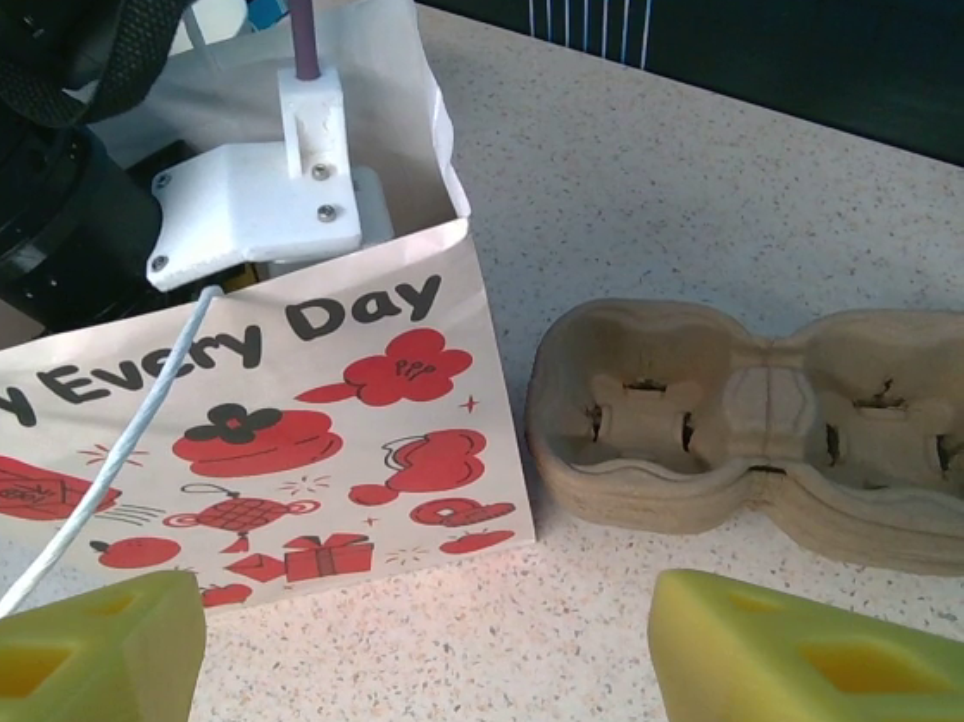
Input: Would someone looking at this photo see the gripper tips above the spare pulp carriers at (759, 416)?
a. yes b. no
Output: b
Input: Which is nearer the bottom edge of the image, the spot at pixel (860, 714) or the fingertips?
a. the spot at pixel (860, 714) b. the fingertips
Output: a
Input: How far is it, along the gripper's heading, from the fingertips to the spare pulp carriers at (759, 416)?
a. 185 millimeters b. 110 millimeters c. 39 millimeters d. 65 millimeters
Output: a
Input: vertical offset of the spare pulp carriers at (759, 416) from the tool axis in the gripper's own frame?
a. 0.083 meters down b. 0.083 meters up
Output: a
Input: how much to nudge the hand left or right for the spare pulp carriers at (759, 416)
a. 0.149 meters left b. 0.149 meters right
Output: b
